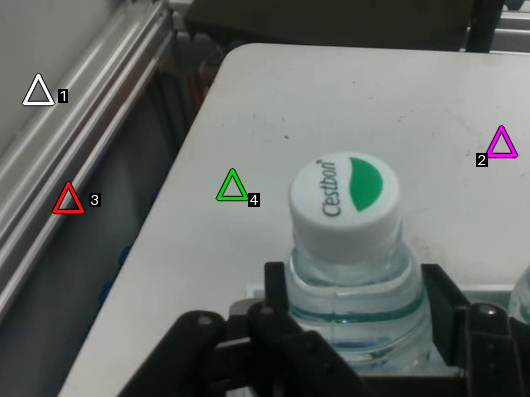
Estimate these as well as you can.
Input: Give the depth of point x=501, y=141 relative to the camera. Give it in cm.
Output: Depth: 43 centimetres.
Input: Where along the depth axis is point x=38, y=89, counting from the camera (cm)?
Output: 60 centimetres.
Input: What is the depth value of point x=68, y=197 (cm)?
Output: Estimated at 55 centimetres.
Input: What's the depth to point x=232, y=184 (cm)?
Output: About 43 centimetres.
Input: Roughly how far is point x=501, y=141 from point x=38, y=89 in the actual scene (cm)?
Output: I'd say 48 centimetres.
